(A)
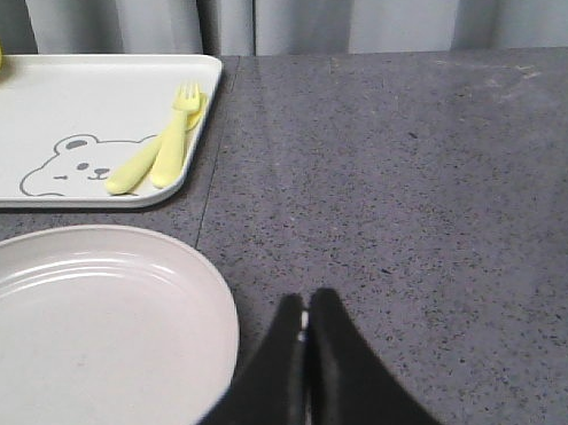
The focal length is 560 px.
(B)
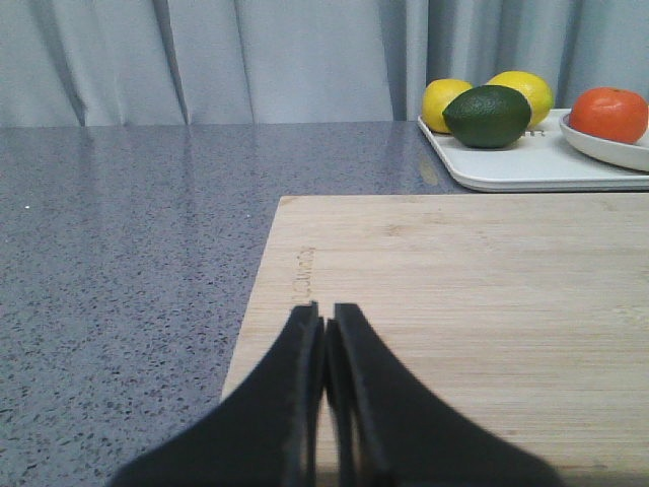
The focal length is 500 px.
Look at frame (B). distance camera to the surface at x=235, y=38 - 24.6 in
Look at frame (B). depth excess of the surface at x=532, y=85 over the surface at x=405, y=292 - 12.3 in
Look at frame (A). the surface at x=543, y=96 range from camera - 21.1 in
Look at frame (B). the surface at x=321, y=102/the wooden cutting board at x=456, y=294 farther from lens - the surface at x=321, y=102
